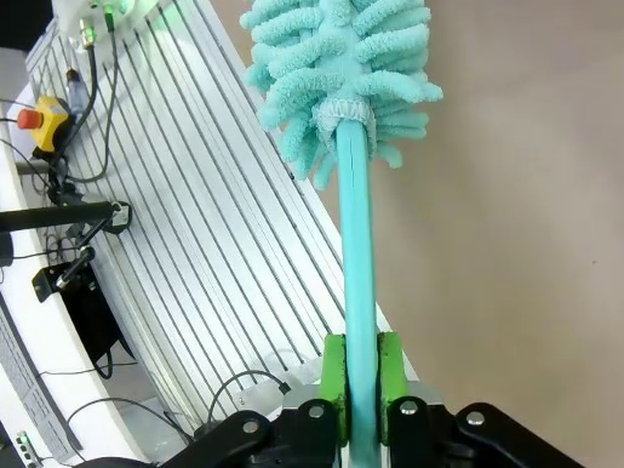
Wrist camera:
[INFO] point <212, 52> distance from viewpoint (inches): 22.0
[INFO] point <110, 364> or point <324, 410> in front: point <324, 410>
[INFO] distance between point <407, 284> and point <324, 410> (inches): 10.5
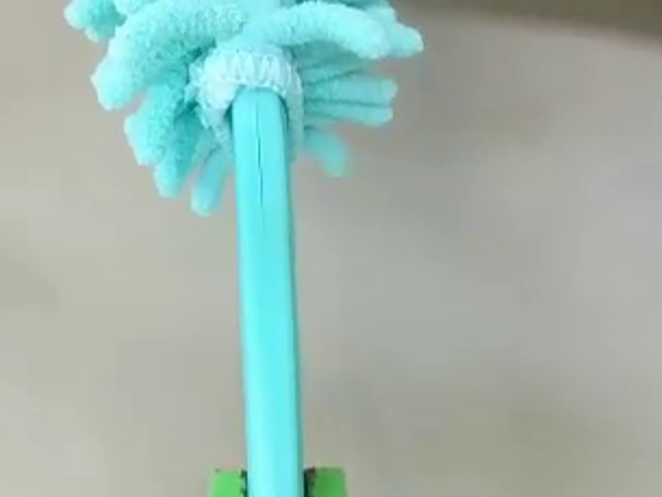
[INFO] point <435, 170> distance from viewpoint (inches): 16.9
[INFO] point <324, 270> or point <187, 57> in front: point <187, 57>
[INFO] distance between point <561, 144> and point <548, 463> (inches): 6.6
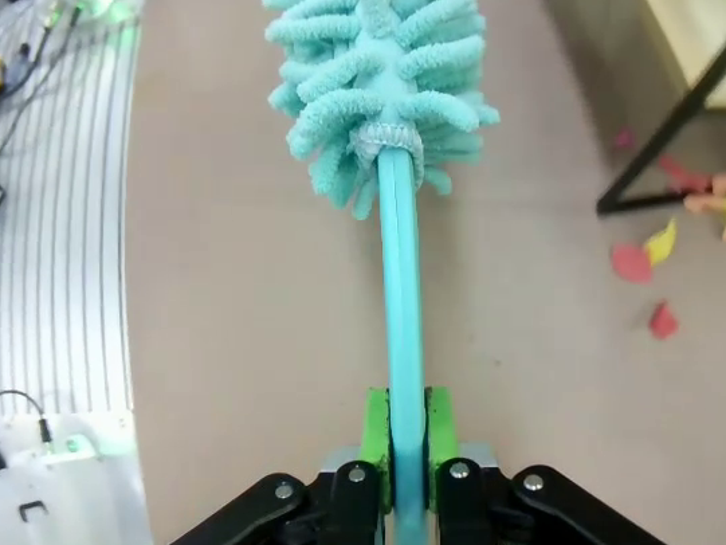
[INFO] point <95, 538> distance from viewpoint (inches): 14.4
[INFO] point <407, 222> or point <176, 85> in front: point <407, 222>
[INFO] distance between point <90, 411> and point <95, 538> (inches): 8.3
